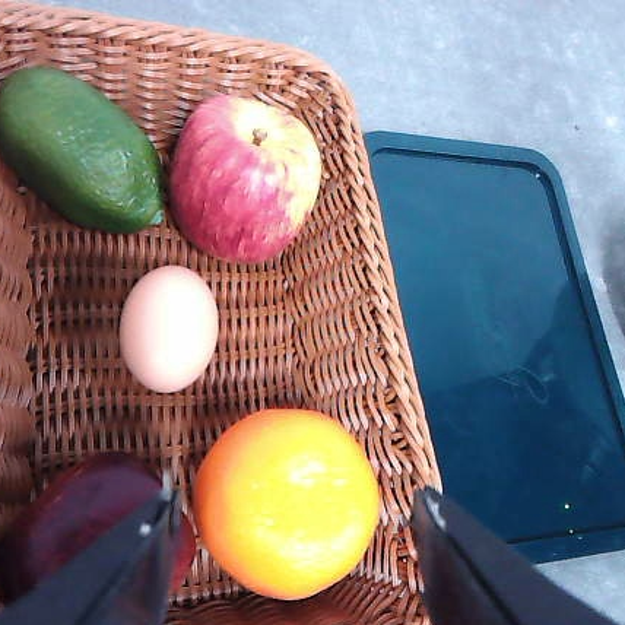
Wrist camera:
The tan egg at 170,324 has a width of 0.043 metres.
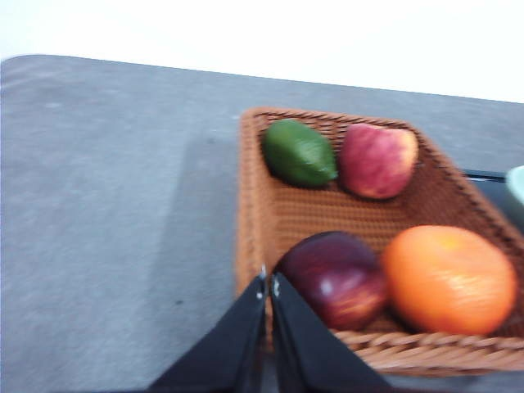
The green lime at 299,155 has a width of 0.056 metres.
